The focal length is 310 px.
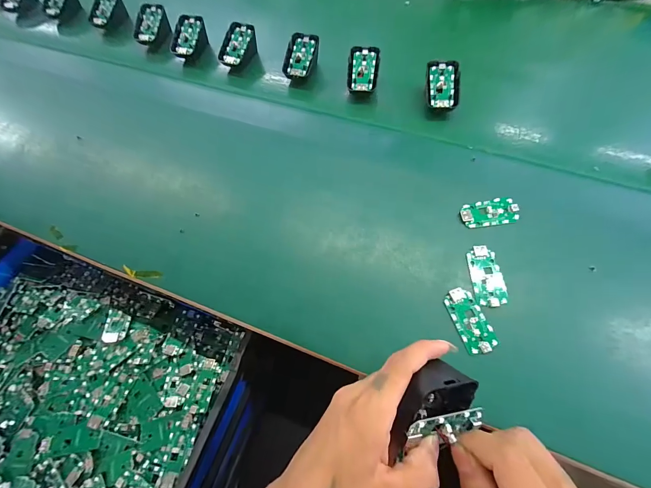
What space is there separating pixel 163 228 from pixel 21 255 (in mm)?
312

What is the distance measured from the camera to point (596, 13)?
0.558 m

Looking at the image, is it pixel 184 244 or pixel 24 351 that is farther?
pixel 24 351

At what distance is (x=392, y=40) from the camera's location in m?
0.999

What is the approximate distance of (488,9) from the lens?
0.590m

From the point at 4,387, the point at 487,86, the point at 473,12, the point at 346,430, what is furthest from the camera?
the point at 487,86

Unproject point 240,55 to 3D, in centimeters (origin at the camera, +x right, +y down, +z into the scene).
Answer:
(-13.3, -29.6, 48.8)

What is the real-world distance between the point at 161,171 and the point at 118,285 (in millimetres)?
189

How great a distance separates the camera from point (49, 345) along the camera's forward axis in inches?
16.48

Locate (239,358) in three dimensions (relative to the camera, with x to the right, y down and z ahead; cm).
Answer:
(-10.1, 13.6, 36.9)

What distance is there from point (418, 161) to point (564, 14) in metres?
0.468

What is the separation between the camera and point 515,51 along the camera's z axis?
637mm

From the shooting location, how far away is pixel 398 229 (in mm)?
364

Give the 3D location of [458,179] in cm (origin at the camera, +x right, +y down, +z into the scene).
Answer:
(16.8, -8.1, 39.1)

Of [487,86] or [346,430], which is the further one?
[487,86]

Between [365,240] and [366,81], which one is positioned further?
[366,81]

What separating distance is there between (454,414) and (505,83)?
0.727 m

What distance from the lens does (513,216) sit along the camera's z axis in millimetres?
353

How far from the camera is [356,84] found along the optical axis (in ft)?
1.455

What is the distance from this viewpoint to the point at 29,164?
1.466ft

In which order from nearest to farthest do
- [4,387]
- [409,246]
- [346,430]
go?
[346,430] → [409,246] → [4,387]

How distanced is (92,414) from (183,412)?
115 mm

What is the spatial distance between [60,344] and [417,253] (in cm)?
47.8
